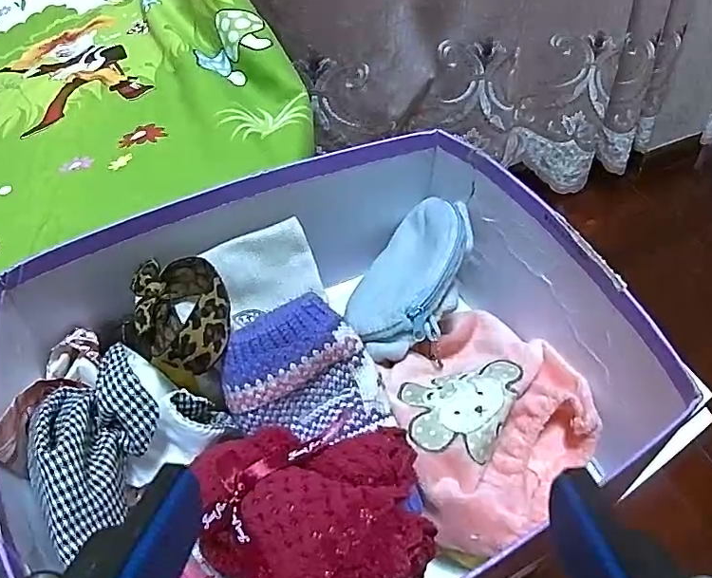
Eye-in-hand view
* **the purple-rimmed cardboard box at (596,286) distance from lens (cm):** 29.5
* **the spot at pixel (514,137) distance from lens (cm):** 106.4
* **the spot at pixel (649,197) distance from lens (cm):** 136.1
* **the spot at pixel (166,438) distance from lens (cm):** 26.6
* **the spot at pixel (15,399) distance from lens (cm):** 26.1
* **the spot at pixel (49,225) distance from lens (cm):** 32.7
